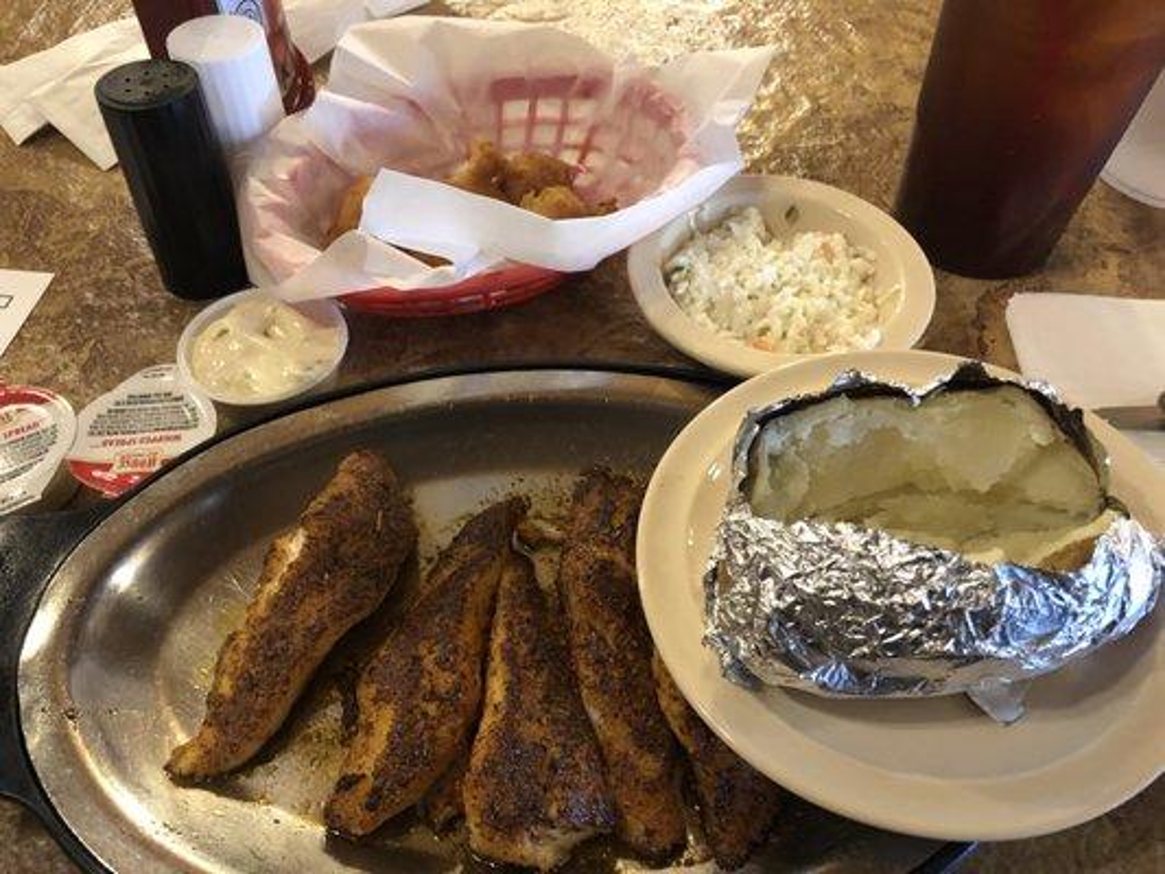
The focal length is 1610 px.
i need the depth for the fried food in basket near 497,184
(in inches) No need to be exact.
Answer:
approx. 26 in
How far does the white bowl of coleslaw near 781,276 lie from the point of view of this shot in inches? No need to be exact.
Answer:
approx. 25 in
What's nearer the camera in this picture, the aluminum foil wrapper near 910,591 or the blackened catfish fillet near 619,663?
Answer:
the aluminum foil wrapper
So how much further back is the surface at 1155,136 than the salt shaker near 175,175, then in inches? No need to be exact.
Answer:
approx. 4 in
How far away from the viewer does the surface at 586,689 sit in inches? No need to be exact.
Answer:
approx. 20 in
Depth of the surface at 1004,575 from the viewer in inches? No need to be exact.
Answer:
approx. 17 in
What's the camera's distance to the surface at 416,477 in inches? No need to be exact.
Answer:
approx. 23 in
